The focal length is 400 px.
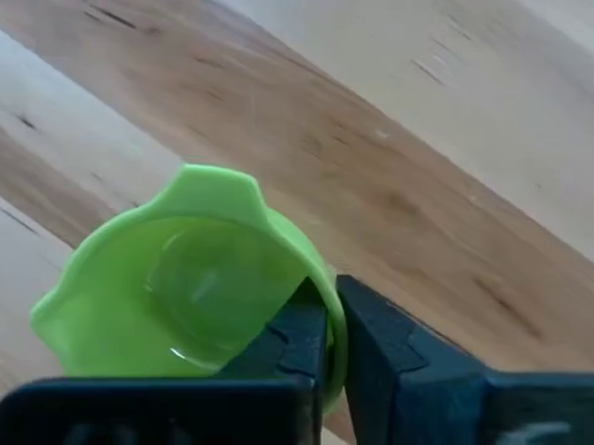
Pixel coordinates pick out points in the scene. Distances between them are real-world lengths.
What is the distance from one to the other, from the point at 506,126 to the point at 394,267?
0.166 feet

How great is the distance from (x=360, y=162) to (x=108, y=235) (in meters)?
0.069

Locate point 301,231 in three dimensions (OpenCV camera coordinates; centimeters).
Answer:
(0.1, 0.3, 11.1)

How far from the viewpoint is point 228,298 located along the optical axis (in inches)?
4.54

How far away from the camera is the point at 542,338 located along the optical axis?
11.8cm

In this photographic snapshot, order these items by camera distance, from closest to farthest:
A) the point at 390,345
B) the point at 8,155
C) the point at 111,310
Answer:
the point at 390,345, the point at 111,310, the point at 8,155

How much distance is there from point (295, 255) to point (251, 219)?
14 millimetres

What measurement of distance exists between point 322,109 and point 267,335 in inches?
2.77

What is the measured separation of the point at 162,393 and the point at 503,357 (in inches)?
4.54

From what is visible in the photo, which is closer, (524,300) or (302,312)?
(302,312)

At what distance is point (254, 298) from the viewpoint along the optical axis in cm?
11.4

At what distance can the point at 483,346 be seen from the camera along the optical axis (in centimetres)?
11.9

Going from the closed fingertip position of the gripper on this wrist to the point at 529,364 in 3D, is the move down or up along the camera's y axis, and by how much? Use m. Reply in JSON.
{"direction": "down", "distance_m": 0.023}

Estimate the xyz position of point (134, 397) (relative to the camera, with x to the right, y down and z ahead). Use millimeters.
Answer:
(-14, 15, 34)

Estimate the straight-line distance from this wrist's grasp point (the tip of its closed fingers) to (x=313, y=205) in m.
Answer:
0.026

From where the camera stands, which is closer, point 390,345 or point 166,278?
point 390,345

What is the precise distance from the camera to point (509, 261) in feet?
0.381

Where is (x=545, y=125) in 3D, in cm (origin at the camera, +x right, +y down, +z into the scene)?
(6.9, -2.7, 11.1)

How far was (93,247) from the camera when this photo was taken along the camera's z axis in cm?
8.7

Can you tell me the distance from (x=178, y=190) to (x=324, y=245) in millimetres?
53

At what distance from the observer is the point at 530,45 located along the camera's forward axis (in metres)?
0.109

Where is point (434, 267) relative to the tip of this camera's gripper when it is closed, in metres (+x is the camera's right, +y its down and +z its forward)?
(0.031, -0.006, 0.009)

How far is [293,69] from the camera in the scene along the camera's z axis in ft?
0.377

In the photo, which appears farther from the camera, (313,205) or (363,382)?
(313,205)

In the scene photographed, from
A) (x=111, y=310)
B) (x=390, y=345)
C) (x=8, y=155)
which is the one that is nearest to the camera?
(x=390, y=345)

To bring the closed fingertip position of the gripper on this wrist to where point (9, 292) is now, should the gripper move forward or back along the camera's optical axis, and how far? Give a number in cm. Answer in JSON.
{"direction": "forward", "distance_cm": 2.0}

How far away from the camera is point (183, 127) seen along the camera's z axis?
0.119 m
